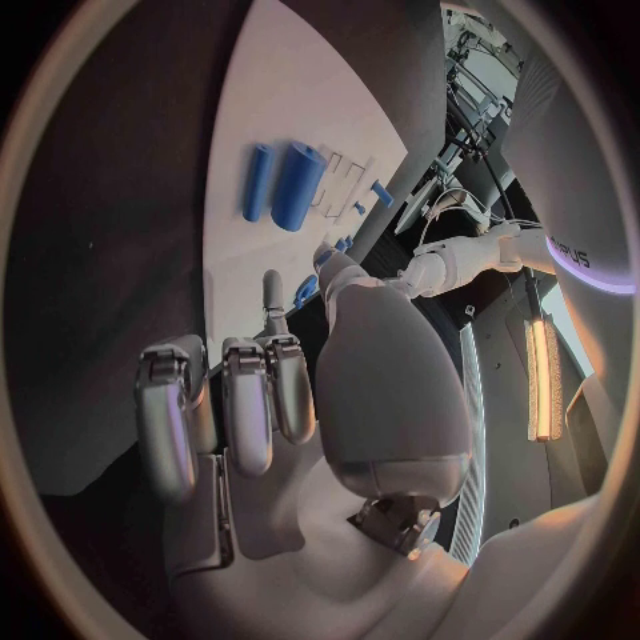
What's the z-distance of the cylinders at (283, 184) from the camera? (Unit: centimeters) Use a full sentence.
The cylinders at (283, 184) lies at roughly 13.0 centimeters from the camera.
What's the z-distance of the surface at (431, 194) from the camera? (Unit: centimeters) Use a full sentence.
The surface at (431, 194) lies at roughly 134.3 centimeters from the camera.
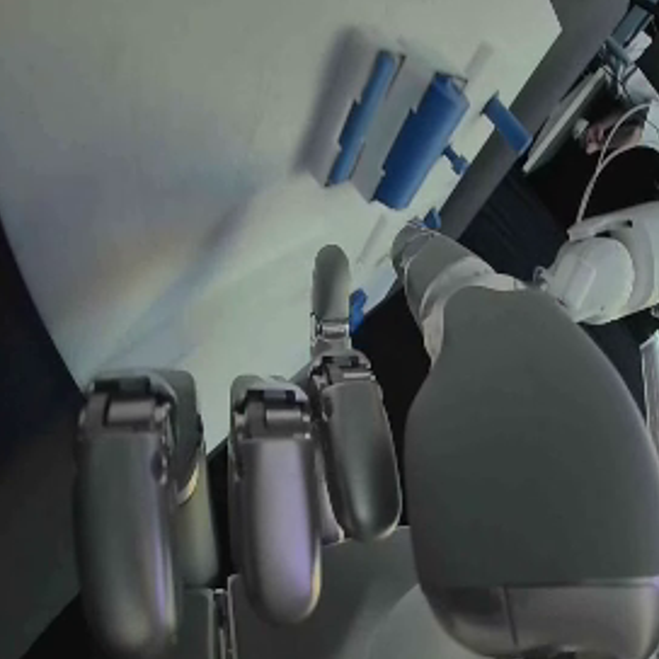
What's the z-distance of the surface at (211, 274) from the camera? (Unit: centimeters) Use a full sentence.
The surface at (211, 274) lies at roughly 14.1 centimeters from the camera.
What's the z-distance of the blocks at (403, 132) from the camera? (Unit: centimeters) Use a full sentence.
The blocks at (403, 132) lies at roughly 13.5 centimeters from the camera.
